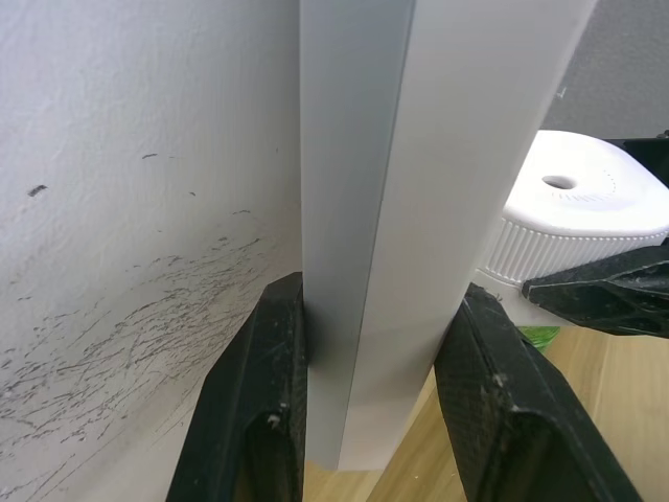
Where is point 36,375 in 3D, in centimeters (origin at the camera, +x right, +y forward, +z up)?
(-7.0, 9.8, -3.0)

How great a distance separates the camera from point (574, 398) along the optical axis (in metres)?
0.062

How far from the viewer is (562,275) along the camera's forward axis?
102 millimetres

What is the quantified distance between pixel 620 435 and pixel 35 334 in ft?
1.388

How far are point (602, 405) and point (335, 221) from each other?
414 mm

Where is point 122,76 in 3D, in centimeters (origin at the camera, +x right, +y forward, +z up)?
(-4.1, 8.2, 3.4)

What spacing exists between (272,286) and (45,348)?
58 mm

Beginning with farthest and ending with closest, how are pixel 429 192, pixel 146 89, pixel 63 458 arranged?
pixel 63 458 → pixel 146 89 → pixel 429 192

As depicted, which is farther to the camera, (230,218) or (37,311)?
(230,218)

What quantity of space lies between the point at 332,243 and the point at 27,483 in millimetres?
115

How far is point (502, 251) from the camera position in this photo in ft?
0.342

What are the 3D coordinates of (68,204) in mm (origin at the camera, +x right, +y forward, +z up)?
(-54, 85, 9)

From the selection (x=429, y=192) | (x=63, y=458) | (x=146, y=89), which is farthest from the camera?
(x=63, y=458)

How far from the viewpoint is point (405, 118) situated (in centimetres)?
5.3

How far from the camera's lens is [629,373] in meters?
0.397

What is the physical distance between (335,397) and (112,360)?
6.8cm

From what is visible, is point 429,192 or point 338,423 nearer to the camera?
point 429,192

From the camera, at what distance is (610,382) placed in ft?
1.272

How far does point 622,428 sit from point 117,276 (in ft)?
1.369

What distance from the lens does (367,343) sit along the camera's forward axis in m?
0.076

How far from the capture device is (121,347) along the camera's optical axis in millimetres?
117

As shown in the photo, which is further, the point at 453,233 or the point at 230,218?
the point at 230,218

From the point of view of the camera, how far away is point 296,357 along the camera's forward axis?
0.223ft
